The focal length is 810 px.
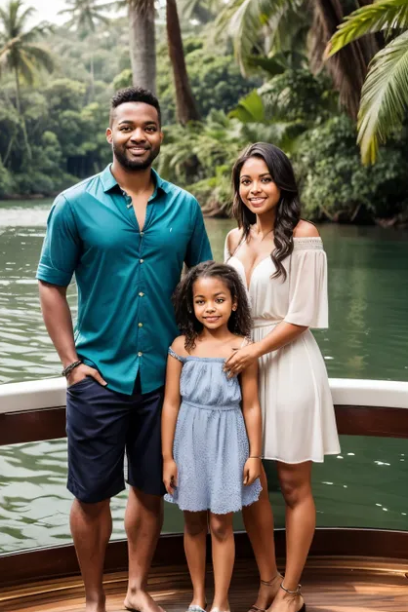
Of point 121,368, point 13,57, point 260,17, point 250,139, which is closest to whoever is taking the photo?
point 121,368

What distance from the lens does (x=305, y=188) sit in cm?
2198

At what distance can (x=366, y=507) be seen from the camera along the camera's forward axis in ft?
17.1

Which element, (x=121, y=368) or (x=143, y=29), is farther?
(x=143, y=29)

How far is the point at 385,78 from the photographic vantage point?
983 cm

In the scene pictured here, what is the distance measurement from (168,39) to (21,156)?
3199cm

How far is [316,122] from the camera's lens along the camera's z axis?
21041 mm

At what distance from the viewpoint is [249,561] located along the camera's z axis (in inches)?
106

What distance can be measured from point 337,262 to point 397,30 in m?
4.58

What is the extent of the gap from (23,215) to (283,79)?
56.7ft

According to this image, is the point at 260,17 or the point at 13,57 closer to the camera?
the point at 260,17

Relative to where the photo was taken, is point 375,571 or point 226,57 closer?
point 375,571

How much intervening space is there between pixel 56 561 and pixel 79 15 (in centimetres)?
6615

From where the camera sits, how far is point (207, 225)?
23.8 metres

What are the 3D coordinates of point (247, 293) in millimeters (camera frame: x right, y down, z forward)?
(130, -37, 2419)

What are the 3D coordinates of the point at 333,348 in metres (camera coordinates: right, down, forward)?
(1.61, 0.53, 10.03)

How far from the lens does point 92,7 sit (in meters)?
63.1

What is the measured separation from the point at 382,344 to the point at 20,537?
6.36 meters

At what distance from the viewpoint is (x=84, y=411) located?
2.27m

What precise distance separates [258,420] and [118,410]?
0.41 m

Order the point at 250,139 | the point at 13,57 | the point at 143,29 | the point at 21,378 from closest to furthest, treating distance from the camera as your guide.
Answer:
1. the point at 143,29
2. the point at 21,378
3. the point at 250,139
4. the point at 13,57

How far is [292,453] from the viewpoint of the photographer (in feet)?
7.72

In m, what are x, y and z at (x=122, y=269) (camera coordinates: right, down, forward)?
(-0.23, -0.10, 2.28)
